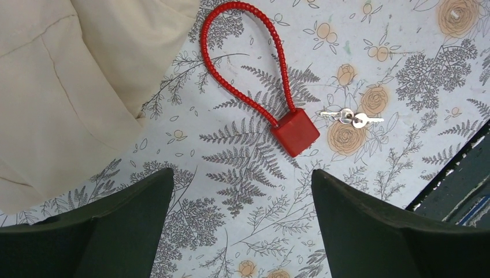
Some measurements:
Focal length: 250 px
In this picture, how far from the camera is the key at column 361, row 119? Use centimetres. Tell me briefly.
23.6 centimetres from the camera.
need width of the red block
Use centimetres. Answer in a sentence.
That'd be about 3.2 centimetres.
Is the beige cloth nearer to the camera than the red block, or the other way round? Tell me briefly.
Going with the beige cloth.
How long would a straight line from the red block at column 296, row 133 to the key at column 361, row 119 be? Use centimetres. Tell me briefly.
About 7.1 centimetres, straight-line.
